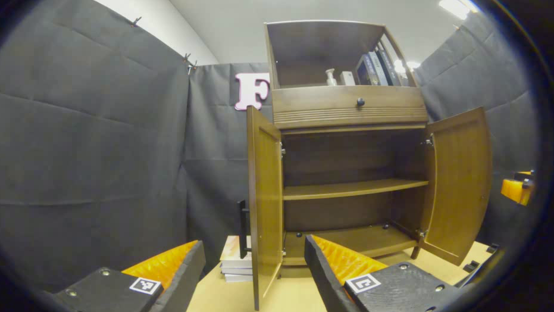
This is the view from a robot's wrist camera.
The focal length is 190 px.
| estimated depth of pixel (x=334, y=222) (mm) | 926 |
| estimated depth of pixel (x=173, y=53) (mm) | 1062 |
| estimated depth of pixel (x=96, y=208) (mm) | 466 |
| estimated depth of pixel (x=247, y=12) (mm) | 1680 |
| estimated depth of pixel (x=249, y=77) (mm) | 1347 |
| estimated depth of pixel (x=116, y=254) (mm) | 487 |
